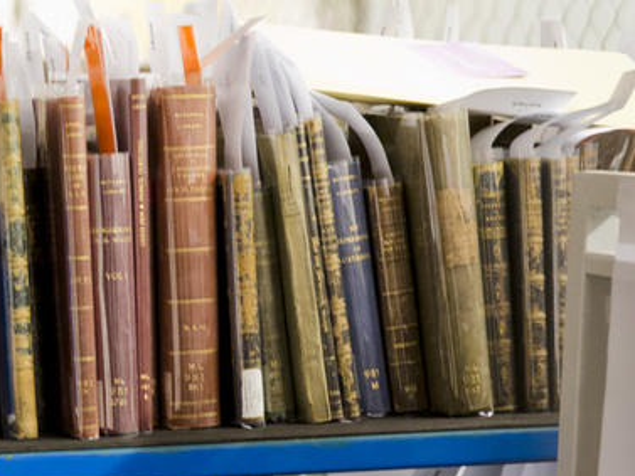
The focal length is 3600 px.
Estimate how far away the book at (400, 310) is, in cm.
262.6
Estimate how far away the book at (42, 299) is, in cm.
255.4
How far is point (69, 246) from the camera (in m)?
2.52
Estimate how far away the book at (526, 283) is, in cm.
263.1
